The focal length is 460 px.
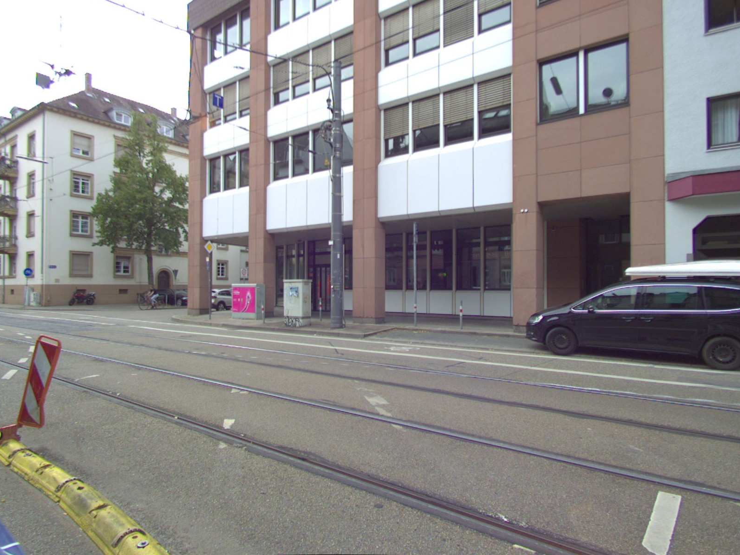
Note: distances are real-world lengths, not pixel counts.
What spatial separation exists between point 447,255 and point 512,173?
25.0 ft

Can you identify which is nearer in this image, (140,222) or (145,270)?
(140,222)

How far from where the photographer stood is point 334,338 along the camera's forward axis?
1463 centimetres

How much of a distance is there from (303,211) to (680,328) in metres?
13.5

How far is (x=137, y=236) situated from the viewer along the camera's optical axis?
32.6m

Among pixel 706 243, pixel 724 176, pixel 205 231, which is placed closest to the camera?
pixel 724 176

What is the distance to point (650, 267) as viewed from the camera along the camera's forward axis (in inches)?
398

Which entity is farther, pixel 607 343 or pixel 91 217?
pixel 91 217

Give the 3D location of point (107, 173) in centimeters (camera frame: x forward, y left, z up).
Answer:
(3784, 2242, 858)

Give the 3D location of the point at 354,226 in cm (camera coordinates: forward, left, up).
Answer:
(1739, 62, 187)

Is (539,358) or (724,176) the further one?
(724,176)

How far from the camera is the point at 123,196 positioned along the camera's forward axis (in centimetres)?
3255

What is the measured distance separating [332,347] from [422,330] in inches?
173

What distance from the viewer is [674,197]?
11.8 metres

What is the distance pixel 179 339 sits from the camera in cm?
1325

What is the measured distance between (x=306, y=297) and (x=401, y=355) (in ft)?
22.7

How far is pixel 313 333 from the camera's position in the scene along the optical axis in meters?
15.4

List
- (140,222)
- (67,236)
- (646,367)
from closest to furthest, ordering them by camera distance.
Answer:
(646,367) < (140,222) < (67,236)

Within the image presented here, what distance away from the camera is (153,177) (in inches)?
1371

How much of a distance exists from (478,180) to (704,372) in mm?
8117

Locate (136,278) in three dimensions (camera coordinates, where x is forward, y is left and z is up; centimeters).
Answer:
(3986, 2090, -8)

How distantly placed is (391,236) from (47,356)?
47.6 ft

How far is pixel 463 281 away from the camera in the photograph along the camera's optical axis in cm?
1919
